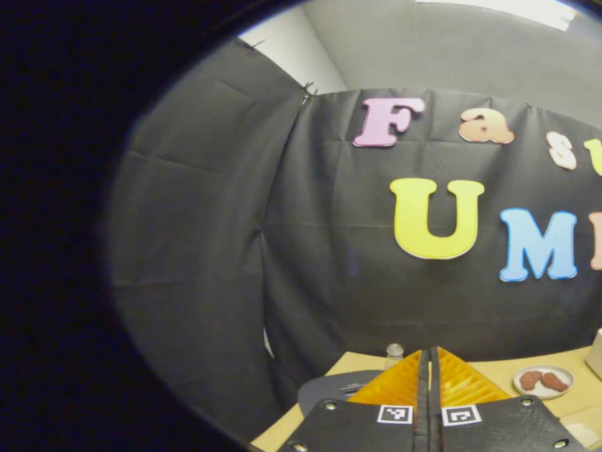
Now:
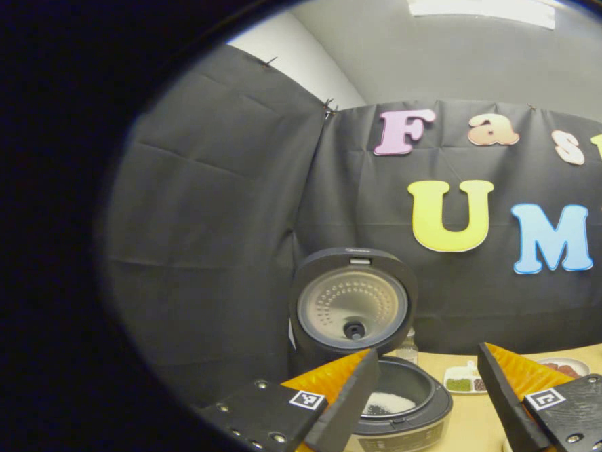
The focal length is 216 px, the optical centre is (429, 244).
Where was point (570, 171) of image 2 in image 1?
[561, 175]
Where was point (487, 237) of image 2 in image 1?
[474, 243]
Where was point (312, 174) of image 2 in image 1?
[284, 166]
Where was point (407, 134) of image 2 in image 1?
[392, 124]
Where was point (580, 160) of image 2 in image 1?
[572, 165]
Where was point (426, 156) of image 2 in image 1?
[411, 150]
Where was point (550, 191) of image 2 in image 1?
[541, 195]
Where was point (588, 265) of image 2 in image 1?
[573, 272]
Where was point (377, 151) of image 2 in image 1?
[357, 141]
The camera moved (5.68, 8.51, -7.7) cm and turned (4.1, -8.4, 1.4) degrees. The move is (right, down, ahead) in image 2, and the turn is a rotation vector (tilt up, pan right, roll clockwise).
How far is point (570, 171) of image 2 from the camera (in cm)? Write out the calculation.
In image 1: (561, 175)
Lens distortion: too large to triangulate
Depth ≈ 89.0 cm
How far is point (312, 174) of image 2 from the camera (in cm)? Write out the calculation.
In image 1: (284, 166)
Lens distortion: too large to triangulate
Depth ≈ 102.7 cm
